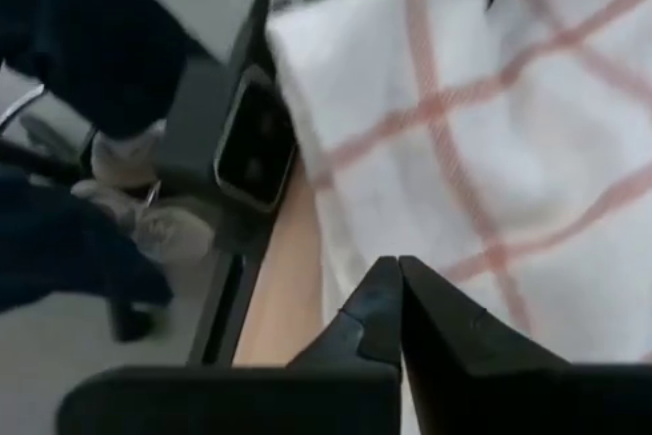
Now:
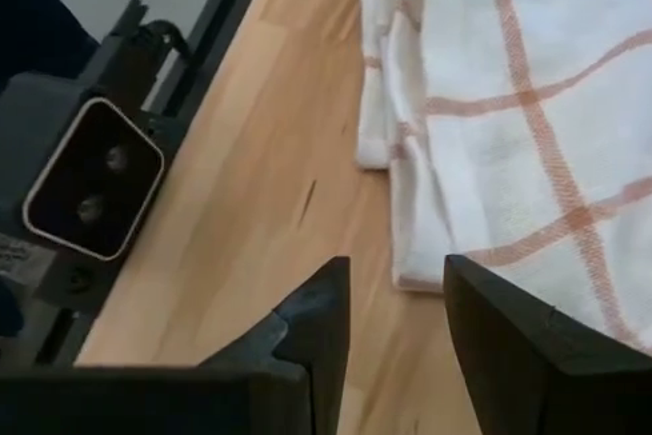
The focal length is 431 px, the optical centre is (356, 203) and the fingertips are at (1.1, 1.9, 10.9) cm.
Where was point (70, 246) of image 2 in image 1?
[241, 199]
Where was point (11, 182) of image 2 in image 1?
[202, 146]
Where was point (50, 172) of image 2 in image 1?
[229, 133]
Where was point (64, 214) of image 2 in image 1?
[238, 171]
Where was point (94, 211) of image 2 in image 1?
[256, 170]
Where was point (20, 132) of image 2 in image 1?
[200, 107]
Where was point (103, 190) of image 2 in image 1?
[259, 154]
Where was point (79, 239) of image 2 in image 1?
[249, 193]
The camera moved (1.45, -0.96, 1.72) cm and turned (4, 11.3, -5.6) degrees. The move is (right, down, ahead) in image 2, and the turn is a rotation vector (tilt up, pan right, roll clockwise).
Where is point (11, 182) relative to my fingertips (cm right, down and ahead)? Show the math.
Match in image 1: (202, 146)
Lens distortion: small
Corrected for the turn = (202, 146) rotated by (-4, -11.3, 5.6) degrees = (105, 152)
Shift in x = 105 - 11 = 94 px
Pixels from centre = 105 - 356 = -251 px
Depth = (focal length * move right - pixels from centre * move ahead) / shift = (431 * 1.45 - (-251) * 1.72) / 94 = (624.95 - (-431.72)) / 94 = 1056.67 / 94 = 11.2 cm
Right of the camera: about -9.1 cm
Down from the camera: about -0.6 cm
Offset = (right, down, depth) - fingertips = (-9.1, -0.6, 11.2) - (1.1, 1.9, 10.9) = (-10.2, -2.5, 0.3) cm
Between the fingers? no
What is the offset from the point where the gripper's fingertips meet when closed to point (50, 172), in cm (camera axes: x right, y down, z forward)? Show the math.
Match in image 1: (229, 133)
Lens distortion: small
Corrected for the turn = (229, 133) rotated by (-4, -11.3, 5.6) degrees = (138, 142)
Shift in x = 138 - 50 = 88 px
Pixels from centre = 138 - 356 = -218 px
Depth = (focal length * move right - pixels from centre * move ahead) / shift = (431 * 1.45 - (-218) * 1.72) / 88 = (624.95 - (-374.96)) / 88 = 999.91 / 88 = 11.4 cm
Right of the camera = (x - centre x) * depth / focal length = (50 - 356) * 11.4 / 431 = -8.1 cm
Down from the camera = (y - centre y) * depth / focal length = (172 - 203) * 11.4 / 431 = -0.8 cm
Offset = (right, down, depth) - fingertips = (-8.1, -0.8, 11.4) - (1.1, 1.9, 10.9) = (-9.2, -2.7, 0.5) cm
Between the fingers? no
